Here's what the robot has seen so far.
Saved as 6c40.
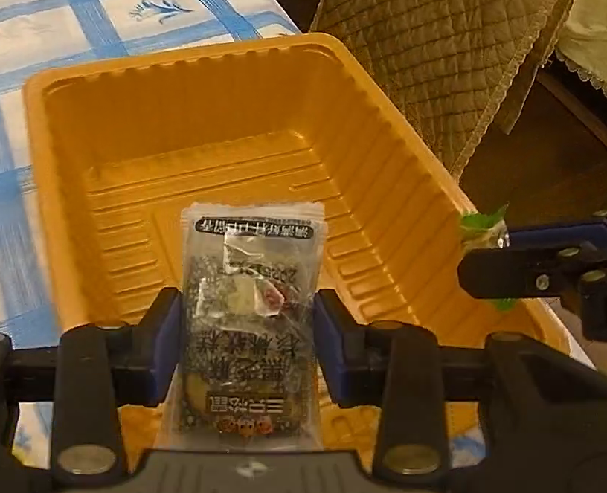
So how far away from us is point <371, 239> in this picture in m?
0.353 m.
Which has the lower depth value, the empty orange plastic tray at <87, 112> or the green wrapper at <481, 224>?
The green wrapper.
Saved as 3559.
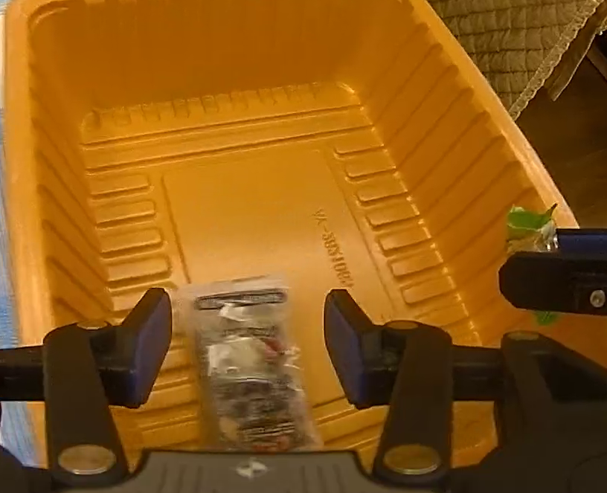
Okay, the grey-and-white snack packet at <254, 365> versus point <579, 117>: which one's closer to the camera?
The grey-and-white snack packet at <254, 365>.
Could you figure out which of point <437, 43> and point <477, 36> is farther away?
Point <477, 36>.
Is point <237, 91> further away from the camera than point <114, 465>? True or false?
True.
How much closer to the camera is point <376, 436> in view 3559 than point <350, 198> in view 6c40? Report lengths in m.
0.138 m.
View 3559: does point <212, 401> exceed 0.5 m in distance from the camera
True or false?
False.
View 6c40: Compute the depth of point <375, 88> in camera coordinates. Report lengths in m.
0.346 m.
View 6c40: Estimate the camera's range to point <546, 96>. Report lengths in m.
1.830 m.
